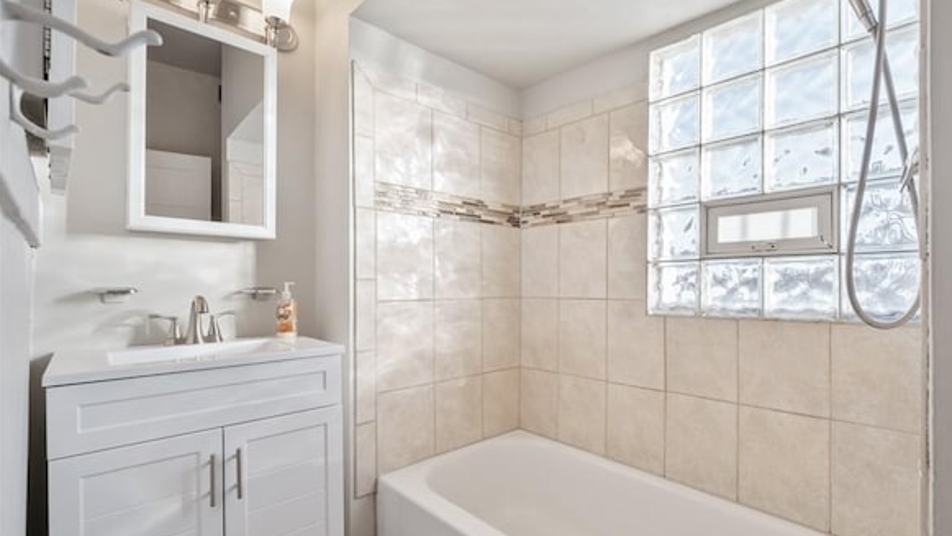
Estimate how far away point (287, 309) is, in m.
1.75
